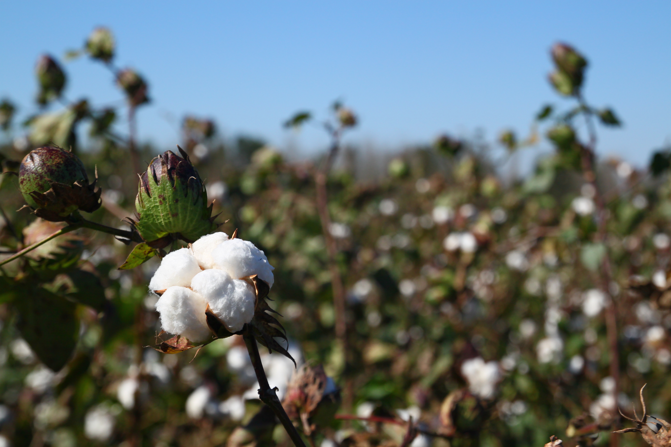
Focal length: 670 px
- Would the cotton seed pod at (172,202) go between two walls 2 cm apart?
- Nope.
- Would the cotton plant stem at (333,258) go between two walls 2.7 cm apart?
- Yep.
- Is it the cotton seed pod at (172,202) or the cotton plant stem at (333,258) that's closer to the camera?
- The cotton seed pod.
